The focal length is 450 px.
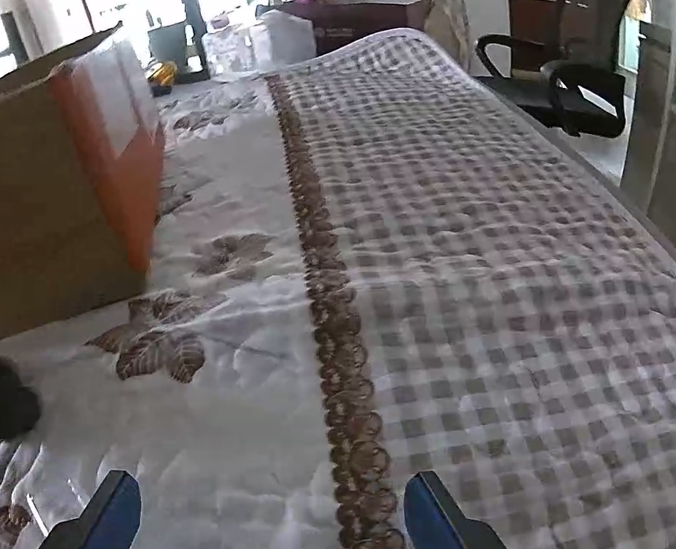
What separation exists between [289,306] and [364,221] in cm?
8.0

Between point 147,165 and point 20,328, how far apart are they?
131 millimetres

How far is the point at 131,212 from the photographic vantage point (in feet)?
0.68

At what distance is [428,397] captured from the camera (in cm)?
15.1

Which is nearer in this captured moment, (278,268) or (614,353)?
(614,353)

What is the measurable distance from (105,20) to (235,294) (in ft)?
16.01

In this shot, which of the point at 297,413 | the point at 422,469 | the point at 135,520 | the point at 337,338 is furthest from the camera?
the point at 337,338

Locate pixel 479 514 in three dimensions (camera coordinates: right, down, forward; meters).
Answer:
(0.045, 0.068, 0.116)

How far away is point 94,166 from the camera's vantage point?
0.17m

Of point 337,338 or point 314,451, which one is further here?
point 337,338

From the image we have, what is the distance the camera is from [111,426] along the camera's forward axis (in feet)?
0.49

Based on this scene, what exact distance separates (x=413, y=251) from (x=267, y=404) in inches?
4.15

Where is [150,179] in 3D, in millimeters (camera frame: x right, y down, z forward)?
(-118, -66, 272)

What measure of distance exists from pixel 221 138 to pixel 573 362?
32.4cm

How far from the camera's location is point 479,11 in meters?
2.10

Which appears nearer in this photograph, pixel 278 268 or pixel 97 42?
pixel 278 268

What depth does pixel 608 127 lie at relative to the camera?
3.813ft

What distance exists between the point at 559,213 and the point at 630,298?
0.241 ft

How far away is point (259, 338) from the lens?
6.84 inches

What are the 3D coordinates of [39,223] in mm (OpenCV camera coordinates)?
(-131, -29, 171)

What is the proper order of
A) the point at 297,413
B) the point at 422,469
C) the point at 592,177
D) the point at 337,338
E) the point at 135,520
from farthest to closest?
1. the point at 592,177
2. the point at 337,338
3. the point at 297,413
4. the point at 422,469
5. the point at 135,520

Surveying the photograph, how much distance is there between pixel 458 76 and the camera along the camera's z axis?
1.413ft

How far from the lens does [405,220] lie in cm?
23.9
